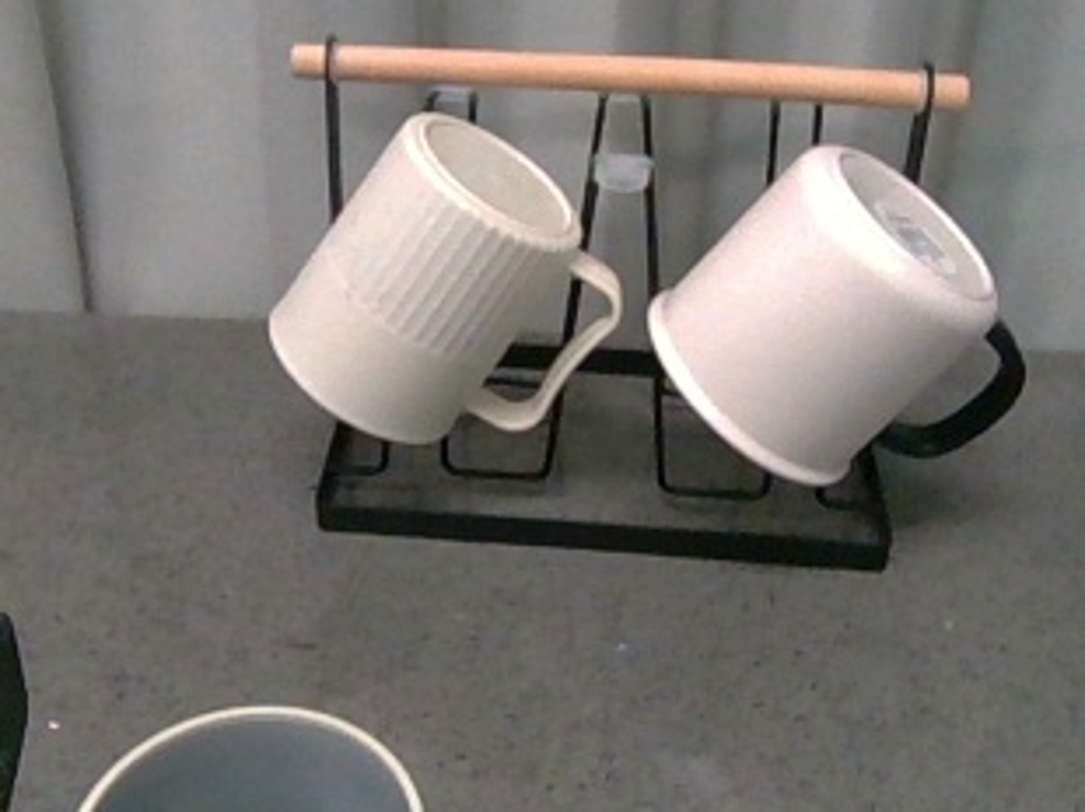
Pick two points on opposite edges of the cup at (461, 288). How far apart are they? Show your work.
Actual size ~ 11.4 cm
Edges: (357, 428), (546, 176)
Size in the image = sqrt((546 - 357)**2 + (428 - 176)**2) = 315 px
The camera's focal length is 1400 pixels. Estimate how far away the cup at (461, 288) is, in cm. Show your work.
Depth = focal length * actual size / size in the image = 1400 * 11.4 / 315 = 50.7 cm
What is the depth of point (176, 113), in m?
0.664
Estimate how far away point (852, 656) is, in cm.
49.9
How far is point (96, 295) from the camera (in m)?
0.728
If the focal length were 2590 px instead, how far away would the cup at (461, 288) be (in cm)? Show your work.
Depth = focal length * actual size / size in the image = 2590 * 11.4 / 315 = 93.7 cm
